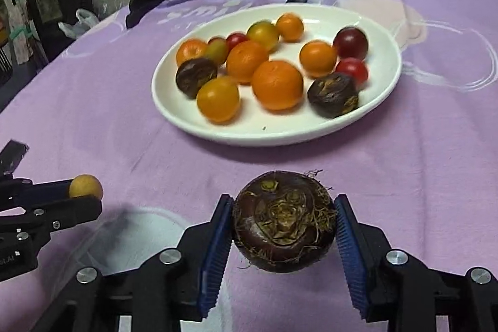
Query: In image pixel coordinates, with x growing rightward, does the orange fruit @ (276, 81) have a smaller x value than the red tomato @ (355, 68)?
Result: Yes
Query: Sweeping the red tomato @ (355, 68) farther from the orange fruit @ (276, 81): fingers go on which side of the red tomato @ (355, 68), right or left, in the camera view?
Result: Left
